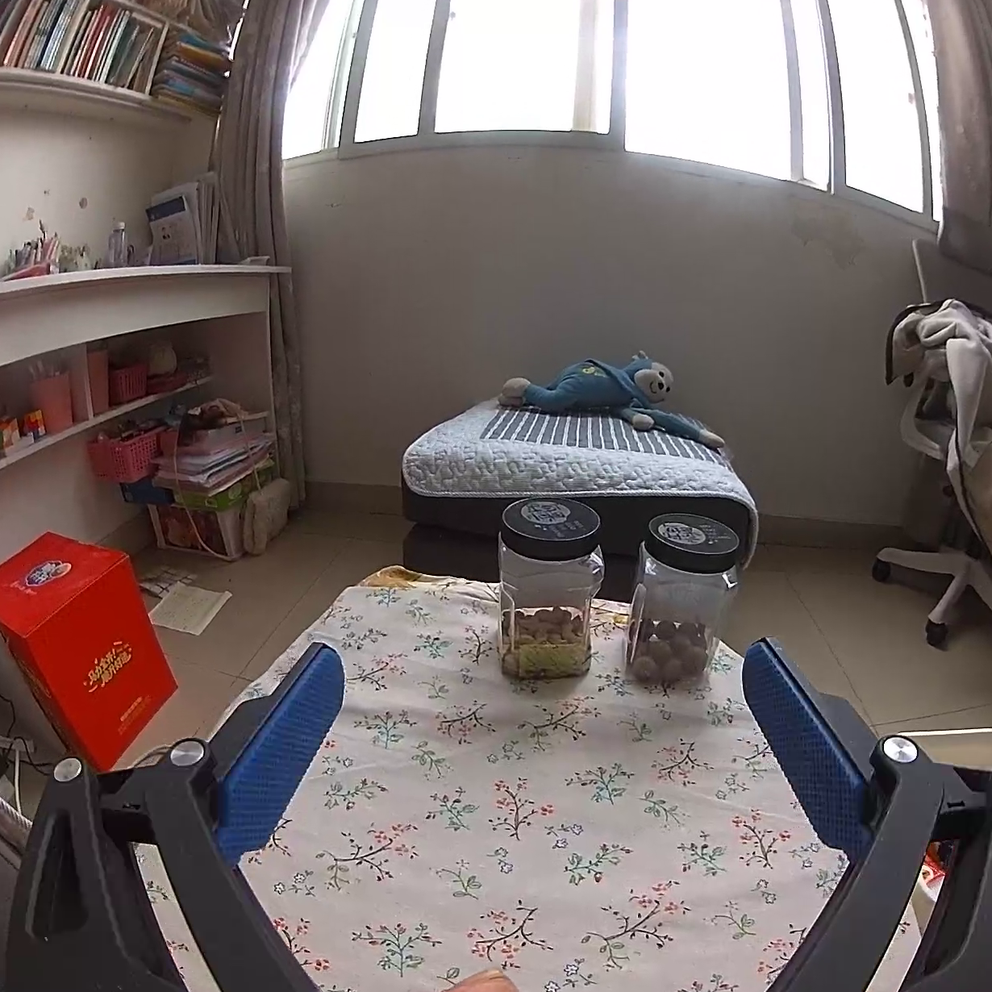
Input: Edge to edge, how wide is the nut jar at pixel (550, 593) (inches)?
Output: 3.6 in.
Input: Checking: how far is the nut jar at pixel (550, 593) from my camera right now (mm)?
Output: 452 mm.
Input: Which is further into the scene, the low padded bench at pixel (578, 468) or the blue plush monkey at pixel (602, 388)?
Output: The blue plush monkey.
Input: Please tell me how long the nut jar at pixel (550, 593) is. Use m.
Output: 0.182 m.
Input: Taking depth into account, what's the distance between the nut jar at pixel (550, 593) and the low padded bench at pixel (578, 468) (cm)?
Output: 33.6 cm.
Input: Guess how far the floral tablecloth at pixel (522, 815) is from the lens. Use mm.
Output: 340 mm.
